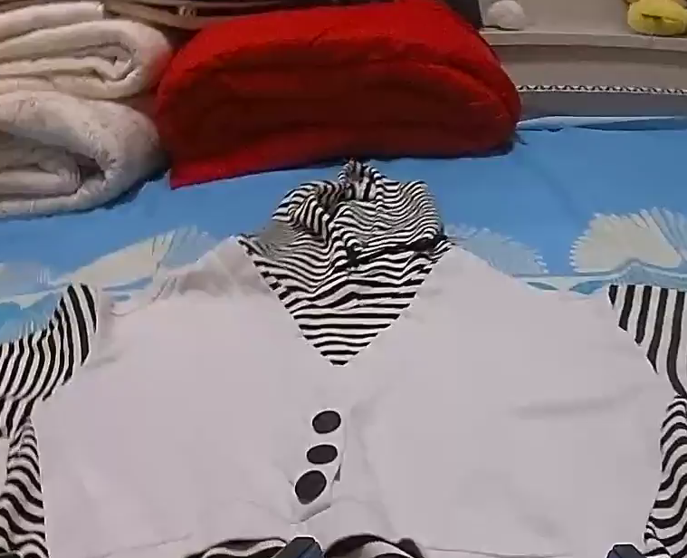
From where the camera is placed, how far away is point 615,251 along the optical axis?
689mm

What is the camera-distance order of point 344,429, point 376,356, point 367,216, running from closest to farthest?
point 344,429 → point 376,356 → point 367,216

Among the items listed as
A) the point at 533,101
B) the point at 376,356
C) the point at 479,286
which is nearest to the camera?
the point at 376,356

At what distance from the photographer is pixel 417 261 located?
0.672 metres

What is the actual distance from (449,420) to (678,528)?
0.176 metres

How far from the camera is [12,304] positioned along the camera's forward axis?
76.7 centimetres

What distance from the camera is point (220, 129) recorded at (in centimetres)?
106.8

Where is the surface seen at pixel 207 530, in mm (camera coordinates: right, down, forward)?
(-85, 146, 382)

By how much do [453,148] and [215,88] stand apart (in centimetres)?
38.5

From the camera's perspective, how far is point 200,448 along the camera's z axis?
0.466 metres

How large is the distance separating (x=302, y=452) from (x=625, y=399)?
231mm

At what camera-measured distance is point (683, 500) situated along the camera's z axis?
334 mm

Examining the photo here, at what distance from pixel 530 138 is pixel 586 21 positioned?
658mm

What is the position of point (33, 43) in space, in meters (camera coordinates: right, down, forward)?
(-0.554, -0.425, 1.061)

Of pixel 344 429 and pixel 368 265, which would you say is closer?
pixel 344 429

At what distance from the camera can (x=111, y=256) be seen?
829 millimetres

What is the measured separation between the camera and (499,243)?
2.433ft

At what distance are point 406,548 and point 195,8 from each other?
3.306ft

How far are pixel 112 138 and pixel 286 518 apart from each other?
33.09 inches

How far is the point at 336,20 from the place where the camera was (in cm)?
101.6

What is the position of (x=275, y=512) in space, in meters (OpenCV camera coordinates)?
(-0.043, 0.135, 0.383)

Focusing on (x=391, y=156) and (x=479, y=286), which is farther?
(x=391, y=156)

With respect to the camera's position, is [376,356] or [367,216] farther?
[367,216]
